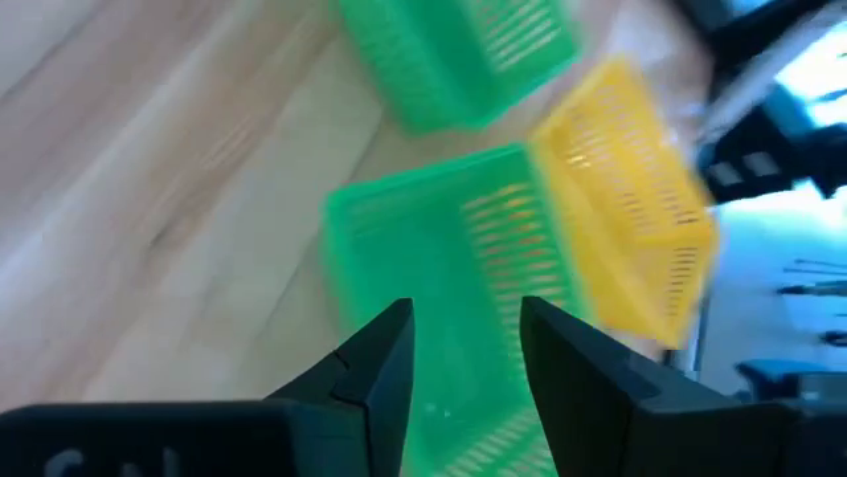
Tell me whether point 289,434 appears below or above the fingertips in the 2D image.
In the 2D image, point 289,434 is below the fingertips.

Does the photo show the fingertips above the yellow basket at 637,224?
No.

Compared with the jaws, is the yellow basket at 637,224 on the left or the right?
Hmm, right.

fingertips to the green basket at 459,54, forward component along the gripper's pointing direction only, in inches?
7.6 inches more.

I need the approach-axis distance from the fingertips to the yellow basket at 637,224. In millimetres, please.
About 214 millimetres along the axis.

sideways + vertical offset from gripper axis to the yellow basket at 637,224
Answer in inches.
Move 5.8 inches right and 1.7 inches down.

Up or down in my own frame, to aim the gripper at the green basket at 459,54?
You'd move up.

